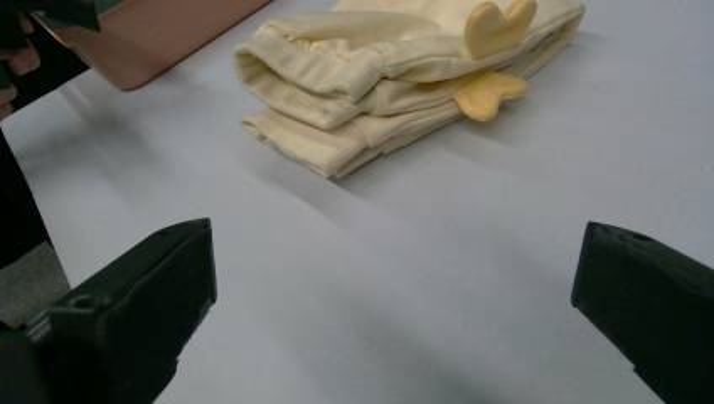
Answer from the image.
- far object pixel <482, 159> vs pixel <229, 384>: pixel <482, 159>
- camera range to pixel <445, 347> (inches): 6.0
- pixel <260, 137> depth from viewpoint (inches): 9.1
